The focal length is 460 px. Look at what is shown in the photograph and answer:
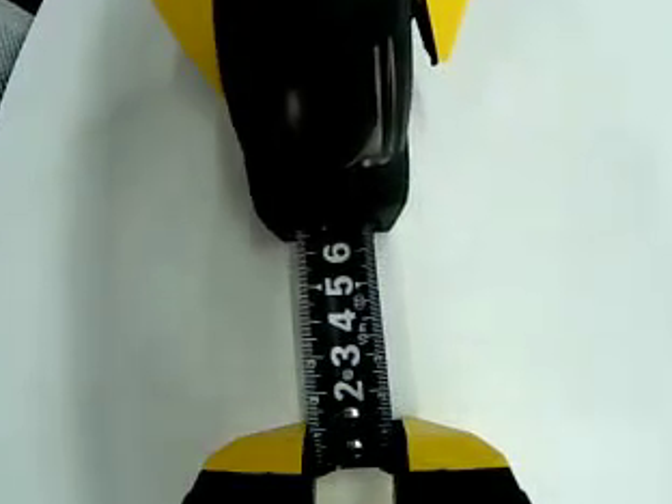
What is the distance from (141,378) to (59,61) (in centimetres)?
16.8

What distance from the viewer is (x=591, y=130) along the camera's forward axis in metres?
0.147

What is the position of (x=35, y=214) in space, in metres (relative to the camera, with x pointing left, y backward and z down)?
(0.129, -0.165, -0.013)

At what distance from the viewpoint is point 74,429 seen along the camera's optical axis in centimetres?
13.8

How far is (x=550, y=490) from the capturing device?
4.59 inches

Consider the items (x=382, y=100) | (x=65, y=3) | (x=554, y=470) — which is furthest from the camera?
(x=65, y=3)

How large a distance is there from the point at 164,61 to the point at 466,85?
129 mm

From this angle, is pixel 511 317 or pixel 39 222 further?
pixel 39 222

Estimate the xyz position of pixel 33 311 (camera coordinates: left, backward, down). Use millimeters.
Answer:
(121, -153, 26)

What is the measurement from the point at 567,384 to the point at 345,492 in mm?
75

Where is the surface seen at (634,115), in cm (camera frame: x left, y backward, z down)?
(-11.8, -14.7, -5.2)

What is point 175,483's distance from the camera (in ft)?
0.427

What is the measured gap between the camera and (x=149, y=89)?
0.574ft

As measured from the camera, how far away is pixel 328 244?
0.133 meters

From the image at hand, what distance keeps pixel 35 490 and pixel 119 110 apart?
16.2 cm

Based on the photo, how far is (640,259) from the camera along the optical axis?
0.434ft

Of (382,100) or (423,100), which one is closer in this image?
(382,100)

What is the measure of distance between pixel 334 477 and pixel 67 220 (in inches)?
5.43

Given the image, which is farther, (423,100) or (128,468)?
(423,100)

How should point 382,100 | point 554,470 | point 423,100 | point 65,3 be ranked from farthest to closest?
point 65,3
point 423,100
point 554,470
point 382,100

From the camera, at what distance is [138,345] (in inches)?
5.68

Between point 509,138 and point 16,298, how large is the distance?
0.668ft

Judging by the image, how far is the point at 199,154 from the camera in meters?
0.162
